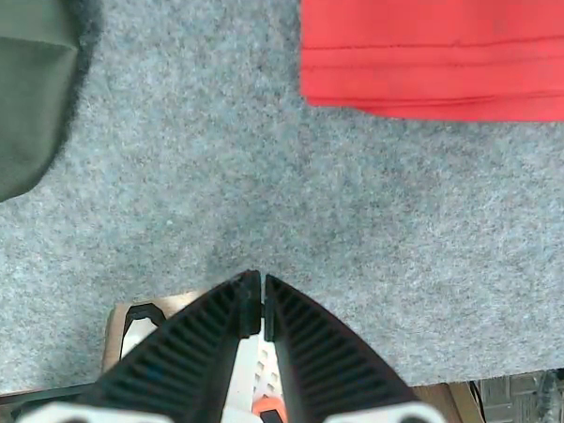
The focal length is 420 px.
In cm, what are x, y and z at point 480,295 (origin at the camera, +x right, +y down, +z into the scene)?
(10.5, 4.5, 22.3)

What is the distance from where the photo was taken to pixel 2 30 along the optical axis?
0.581 feet

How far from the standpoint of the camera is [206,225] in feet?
0.696

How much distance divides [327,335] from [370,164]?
10.8 centimetres

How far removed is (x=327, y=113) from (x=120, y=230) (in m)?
0.118

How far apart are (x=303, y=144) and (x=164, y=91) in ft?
0.211

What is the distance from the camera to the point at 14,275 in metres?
0.233

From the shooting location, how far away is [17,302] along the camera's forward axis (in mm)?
241

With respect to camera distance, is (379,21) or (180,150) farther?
(180,150)

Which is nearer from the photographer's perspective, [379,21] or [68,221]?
[379,21]

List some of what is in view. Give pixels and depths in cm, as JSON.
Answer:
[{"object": "red shirt", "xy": [442, 51], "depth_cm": 14.5}, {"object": "bare grey table cover", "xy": [265, 177], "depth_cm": 19.9}]

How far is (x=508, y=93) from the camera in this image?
0.488 ft

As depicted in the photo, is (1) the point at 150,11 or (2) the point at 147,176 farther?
(2) the point at 147,176

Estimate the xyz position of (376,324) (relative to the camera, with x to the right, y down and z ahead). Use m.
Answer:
(0.053, 0.063, 0.235)

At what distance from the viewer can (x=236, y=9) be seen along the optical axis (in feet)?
0.554

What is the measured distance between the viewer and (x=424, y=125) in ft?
0.603

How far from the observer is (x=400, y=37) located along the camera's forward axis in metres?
0.146

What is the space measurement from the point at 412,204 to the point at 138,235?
0.137 m
